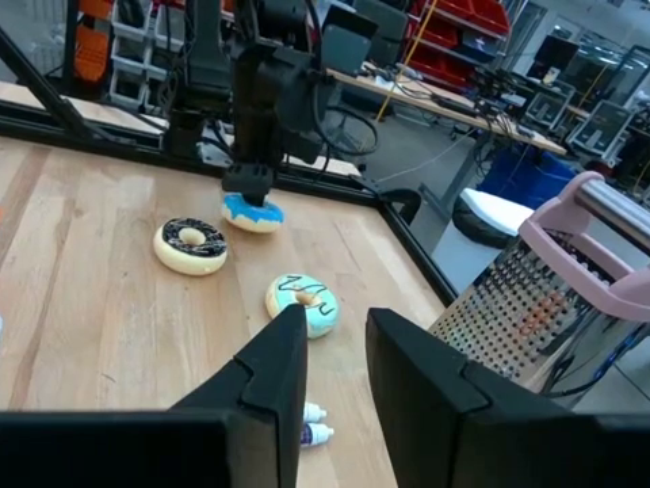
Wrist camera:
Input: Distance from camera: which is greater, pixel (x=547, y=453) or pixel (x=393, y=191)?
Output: Pixel (x=393, y=191)
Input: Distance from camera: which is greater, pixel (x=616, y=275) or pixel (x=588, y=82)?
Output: Pixel (x=588, y=82)
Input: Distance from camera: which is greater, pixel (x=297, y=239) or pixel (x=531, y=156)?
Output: Pixel (x=531, y=156)
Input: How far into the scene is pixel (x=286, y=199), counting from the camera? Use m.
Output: About 0.709 m
